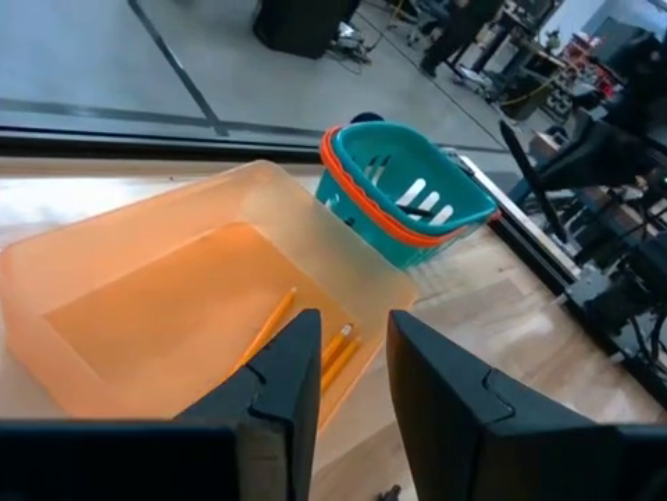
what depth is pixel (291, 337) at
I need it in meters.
0.09 m, roughly.
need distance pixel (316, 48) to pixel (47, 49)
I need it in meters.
It's about 2.13 m.
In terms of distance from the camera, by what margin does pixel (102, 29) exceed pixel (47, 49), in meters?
Depth difference is 0.36 m.
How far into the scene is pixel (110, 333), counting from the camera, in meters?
It's roughly 0.29 m from the lens.
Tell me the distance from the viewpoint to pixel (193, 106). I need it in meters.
I'd estimate 2.30 m.
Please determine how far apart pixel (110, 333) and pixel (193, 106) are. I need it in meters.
I get 2.23 m.
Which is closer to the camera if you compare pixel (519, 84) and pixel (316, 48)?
Pixel (316, 48) is closer.
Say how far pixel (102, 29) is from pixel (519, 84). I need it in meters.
I'd say 4.28 m.
